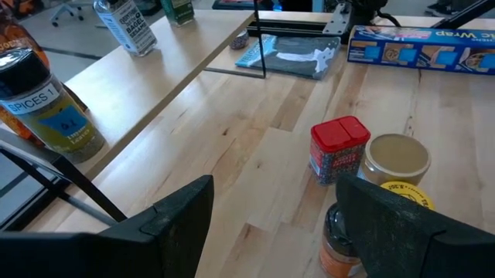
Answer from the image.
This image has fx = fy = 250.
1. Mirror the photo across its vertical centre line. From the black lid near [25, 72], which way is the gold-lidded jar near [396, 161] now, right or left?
left
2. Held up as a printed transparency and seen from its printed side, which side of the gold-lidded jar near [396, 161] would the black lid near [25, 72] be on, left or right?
left
